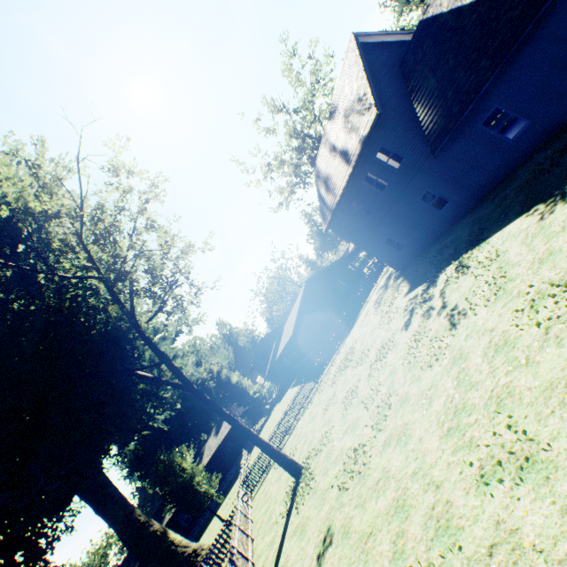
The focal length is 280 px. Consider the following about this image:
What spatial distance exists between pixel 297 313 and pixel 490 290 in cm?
2490

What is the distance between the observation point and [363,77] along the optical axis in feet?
51.6

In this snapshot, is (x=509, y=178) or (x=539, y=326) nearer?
(x=539, y=326)

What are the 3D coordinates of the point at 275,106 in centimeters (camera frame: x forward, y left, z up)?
(2944, 78, 1835)

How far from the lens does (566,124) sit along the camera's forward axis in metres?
10.9

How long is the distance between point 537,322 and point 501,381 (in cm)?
144

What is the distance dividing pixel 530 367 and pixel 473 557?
134 inches

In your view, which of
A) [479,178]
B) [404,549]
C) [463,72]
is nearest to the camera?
[404,549]

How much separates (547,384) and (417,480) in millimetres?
3470

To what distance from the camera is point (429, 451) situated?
21.9 ft

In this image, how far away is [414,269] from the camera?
61.9ft

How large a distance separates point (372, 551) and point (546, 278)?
292 inches

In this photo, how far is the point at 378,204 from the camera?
62.8 feet

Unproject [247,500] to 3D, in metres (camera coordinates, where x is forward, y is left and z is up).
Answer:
(20.23, 2.56, -15.46)

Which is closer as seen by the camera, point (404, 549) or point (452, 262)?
point (404, 549)

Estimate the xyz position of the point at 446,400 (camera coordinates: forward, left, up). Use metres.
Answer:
(7.25, -4.18, -2.98)

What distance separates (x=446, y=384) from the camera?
7.67 metres

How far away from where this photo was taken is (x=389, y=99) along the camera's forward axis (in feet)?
51.7

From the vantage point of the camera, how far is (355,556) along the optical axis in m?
6.77

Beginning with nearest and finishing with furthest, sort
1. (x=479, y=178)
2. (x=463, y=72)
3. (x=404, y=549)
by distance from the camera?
(x=404, y=549)
(x=463, y=72)
(x=479, y=178)

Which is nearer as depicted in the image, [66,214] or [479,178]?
[66,214]

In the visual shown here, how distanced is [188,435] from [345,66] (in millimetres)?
58355

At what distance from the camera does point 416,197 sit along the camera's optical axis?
56.1ft
